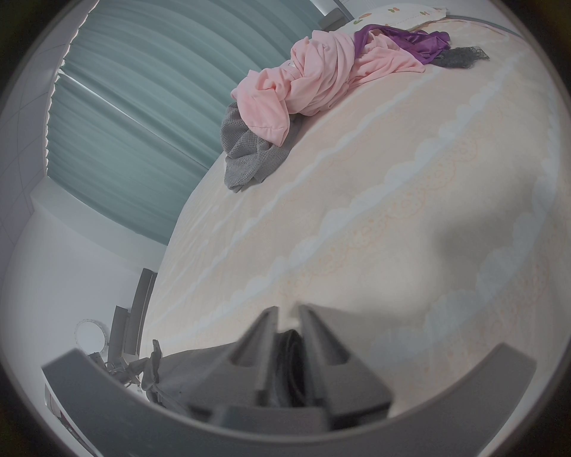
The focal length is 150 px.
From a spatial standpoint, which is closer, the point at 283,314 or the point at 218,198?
the point at 283,314

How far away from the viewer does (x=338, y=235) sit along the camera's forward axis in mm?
96

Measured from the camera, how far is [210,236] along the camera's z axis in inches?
11.00

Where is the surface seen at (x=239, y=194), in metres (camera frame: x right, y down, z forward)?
(-0.080, -0.061, 0.262)

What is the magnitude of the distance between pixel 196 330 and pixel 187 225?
0.494 meters

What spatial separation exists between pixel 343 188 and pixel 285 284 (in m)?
0.084

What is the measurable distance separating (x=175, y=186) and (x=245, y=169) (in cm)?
177.0

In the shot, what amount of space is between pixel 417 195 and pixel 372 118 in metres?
0.104

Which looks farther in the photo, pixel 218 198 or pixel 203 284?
pixel 218 198

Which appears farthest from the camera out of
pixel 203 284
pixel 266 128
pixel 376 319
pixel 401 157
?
pixel 203 284

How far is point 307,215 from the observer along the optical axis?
0.124 m

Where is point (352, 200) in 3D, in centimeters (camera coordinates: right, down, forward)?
(4.7, -2.0, 10.0)

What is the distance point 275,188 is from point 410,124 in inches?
5.92

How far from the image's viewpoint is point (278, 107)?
162 millimetres

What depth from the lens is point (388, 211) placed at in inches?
3.12

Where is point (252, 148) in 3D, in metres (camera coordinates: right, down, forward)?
(-0.050, -0.123, 0.218)

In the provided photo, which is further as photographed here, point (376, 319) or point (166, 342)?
point (166, 342)

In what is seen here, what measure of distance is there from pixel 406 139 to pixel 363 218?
0.239 ft

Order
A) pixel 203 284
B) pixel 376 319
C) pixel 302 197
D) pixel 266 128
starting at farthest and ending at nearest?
pixel 203 284 → pixel 266 128 → pixel 302 197 → pixel 376 319

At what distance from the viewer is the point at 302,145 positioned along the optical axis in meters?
0.189

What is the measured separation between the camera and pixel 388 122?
104 millimetres

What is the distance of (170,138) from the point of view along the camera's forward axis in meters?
1.101

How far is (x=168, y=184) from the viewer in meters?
1.448
